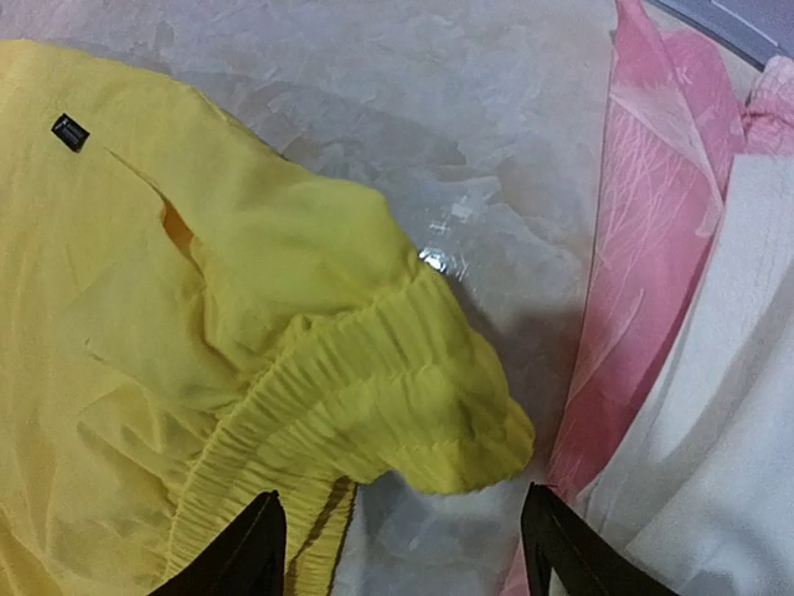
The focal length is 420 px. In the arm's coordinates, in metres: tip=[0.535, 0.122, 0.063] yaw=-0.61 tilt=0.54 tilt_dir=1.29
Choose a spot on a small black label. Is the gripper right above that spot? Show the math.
Small black label: at (67, 129)
Going straight down, the gripper lands at: (431, 454)
Offset right in the image ~ -0.210 m
Offset up in the image ~ 0.164 m
Image right, in the arm's axes = (cos(yaw), sin(yaw)) = (cos(-0.61), sin(-0.61)) = (0.820, -0.573)
Image up, in the arm's axes = (-sin(yaw), cos(yaw)) = (0.573, 0.820)
Move = offset right * image right + offset up * image up = -0.210 * (0.820, -0.573) + 0.164 * (0.573, 0.820) = (-0.078, 0.255) m
New position = tip + move = (0.535, 0.122) + (-0.078, 0.255) = (0.457, 0.377) m
Distance to move = sqrt((-0.078)**2 + 0.255**2) = 0.267 m
Lined up (within 0.02 m)? 0.267 >= 0.02, so no
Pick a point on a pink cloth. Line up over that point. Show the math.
Pink cloth: at (674, 133)
Going straight down, the gripper lands at: (431, 454)
Offset right in the image ~ 0.085 m
Offset up in the image ~ 0.102 m
Image right, in the arm's axes = (cos(yaw), sin(yaw)) = (cos(-0.61), sin(-0.61)) = (0.820, -0.573)
Image up, in the arm's axes = (-sin(yaw), cos(yaw)) = (0.573, 0.820)
Move = offset right * image right + offset up * image up = 0.085 * (0.820, -0.573) + 0.102 * (0.573, 0.820) = (0.128, 0.035) m
New position = tip + move = (0.535, 0.122) + (0.128, 0.035) = (0.663, 0.157) m
Distance to move = sqrt(0.128**2 + 0.035**2) = 0.133 m
Lined up already (within 0.02 m)? 0.133 >= 0.02, so no
